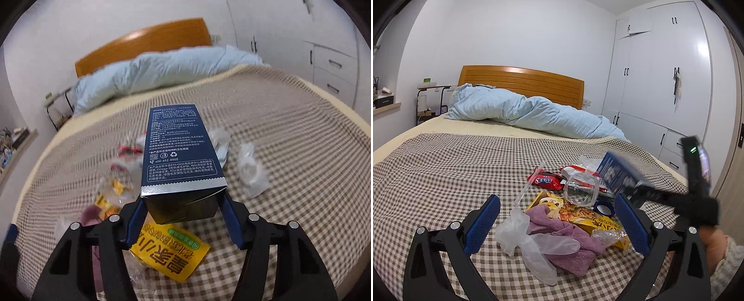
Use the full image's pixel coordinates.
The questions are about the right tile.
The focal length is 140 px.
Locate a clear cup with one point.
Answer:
[580, 188]

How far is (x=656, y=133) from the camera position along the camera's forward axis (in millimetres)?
1261

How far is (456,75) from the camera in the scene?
1.359 metres

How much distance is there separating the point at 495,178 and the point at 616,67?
2330 millimetres

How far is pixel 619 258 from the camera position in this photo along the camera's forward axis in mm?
187

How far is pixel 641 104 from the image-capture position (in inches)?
56.60

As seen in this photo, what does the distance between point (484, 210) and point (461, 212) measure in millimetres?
215

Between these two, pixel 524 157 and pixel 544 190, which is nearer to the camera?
pixel 544 190

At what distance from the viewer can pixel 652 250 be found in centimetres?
4.6

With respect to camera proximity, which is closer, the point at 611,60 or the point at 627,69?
the point at 627,69

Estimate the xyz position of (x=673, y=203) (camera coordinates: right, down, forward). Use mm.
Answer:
(149, 62, 126)

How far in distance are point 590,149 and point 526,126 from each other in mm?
446

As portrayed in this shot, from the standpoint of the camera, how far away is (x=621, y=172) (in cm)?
25.1

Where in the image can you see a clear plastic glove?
(531, 240)

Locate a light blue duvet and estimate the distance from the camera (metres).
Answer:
(521, 113), 0.911 metres

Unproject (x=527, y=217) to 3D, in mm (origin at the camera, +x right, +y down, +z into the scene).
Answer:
(-43, 93, 194)

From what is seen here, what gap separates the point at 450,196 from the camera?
0.255 m

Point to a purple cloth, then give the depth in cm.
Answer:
[581,256], 14.4 cm

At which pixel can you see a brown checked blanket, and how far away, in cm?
(442, 167), 34.2 cm

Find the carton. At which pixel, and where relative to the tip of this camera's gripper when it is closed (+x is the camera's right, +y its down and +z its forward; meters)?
(616,171), offset (0.122, -0.001, 0.135)

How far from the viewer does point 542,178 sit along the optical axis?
0.385 m

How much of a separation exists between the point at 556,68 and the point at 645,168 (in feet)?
5.815

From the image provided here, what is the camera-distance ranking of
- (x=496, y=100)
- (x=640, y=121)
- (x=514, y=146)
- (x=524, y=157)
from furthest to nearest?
(x=640, y=121) → (x=496, y=100) → (x=514, y=146) → (x=524, y=157)
